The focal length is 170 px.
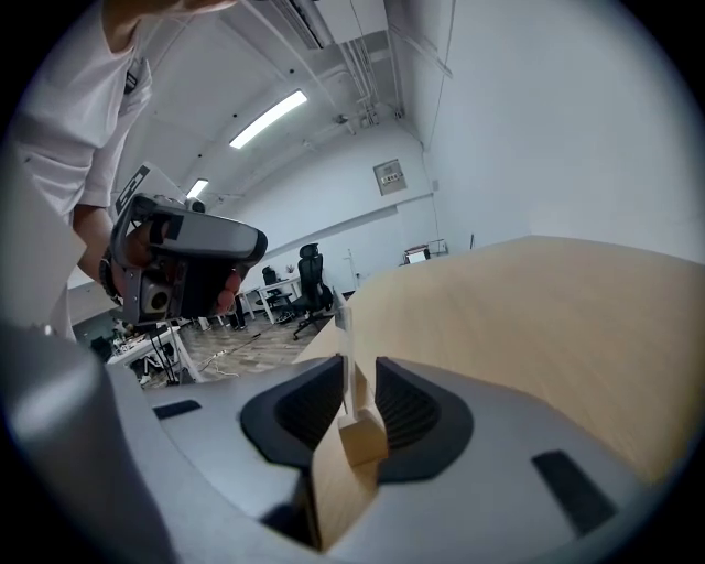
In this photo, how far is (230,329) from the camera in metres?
3.118

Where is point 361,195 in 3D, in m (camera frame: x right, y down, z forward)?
(0.082, -1.457, 2.731)

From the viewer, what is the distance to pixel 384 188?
8.533ft

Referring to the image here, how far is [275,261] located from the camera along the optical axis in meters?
3.711

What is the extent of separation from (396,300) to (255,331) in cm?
314.2

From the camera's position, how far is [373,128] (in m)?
2.298

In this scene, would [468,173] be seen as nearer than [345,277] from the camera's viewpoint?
Yes

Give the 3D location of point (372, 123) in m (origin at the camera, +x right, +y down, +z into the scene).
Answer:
(0.272, -2.692, 2.264)

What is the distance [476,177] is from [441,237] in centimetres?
157.4

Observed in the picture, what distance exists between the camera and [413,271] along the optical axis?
27.87 inches

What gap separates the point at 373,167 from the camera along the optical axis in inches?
99.68

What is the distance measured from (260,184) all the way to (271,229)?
3.561 ft

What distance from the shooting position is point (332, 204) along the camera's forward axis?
2911 mm

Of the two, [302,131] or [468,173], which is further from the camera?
[302,131]

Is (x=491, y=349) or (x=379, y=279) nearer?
(x=491, y=349)

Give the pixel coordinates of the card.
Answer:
(344, 344)

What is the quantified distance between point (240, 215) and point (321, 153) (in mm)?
2526

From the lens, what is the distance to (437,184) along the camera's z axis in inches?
83.67

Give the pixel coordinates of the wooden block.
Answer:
[360, 437]
